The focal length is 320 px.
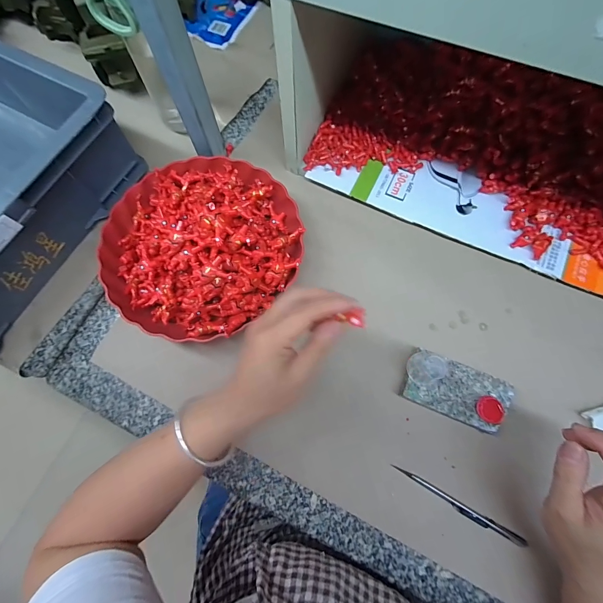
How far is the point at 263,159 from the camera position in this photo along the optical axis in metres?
0.484

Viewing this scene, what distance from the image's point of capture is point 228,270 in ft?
1.193

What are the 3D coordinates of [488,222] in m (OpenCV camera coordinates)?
(0.251, -0.106, 0.430)

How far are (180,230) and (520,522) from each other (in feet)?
1.565

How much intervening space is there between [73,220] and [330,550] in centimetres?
49.6

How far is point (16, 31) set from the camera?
1.988 feet

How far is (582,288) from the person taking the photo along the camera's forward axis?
405 mm

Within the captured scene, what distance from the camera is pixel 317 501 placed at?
346 mm

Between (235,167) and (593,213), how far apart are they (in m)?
0.470

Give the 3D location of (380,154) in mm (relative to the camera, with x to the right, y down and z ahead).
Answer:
(113, -210, 457)

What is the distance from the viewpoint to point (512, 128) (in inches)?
17.41

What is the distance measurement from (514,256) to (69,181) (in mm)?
558

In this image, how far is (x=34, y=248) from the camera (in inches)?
15.41

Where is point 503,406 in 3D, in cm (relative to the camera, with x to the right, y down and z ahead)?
(22.5, 11.7, 35.8)

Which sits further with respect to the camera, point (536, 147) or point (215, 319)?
point (536, 147)

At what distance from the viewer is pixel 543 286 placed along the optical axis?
0.415 m

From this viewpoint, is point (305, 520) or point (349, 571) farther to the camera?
point (305, 520)

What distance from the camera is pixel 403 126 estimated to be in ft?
1.510

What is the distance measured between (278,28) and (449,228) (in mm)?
300

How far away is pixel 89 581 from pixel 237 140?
0.531 m

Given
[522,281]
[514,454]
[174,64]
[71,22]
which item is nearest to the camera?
[174,64]

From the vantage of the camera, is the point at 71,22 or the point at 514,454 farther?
the point at 71,22

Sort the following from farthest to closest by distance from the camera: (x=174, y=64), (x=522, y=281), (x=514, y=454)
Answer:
(x=522, y=281) > (x=514, y=454) > (x=174, y=64)
